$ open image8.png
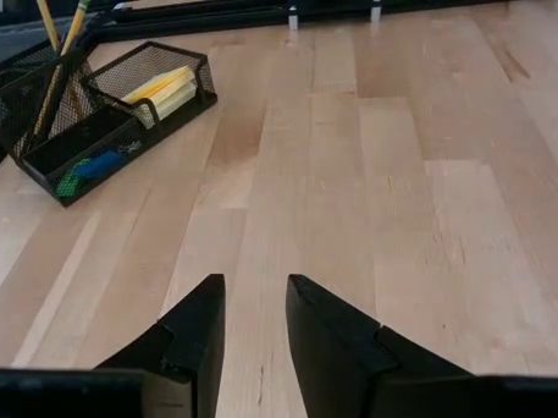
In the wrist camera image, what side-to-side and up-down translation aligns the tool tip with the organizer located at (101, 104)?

13.5 centimeters left and 3.2 centimeters up

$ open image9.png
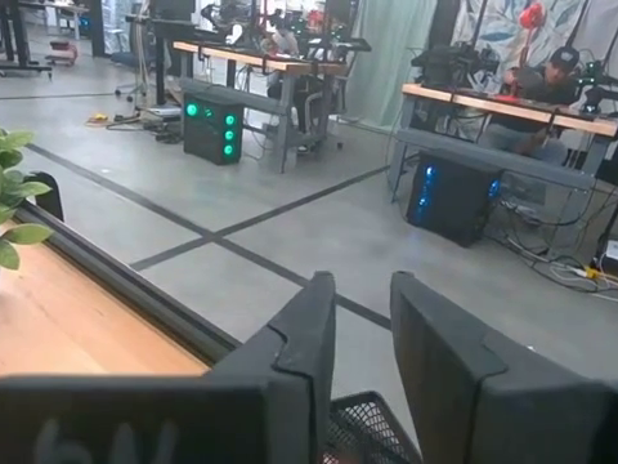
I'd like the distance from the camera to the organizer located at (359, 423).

17.3 centimeters

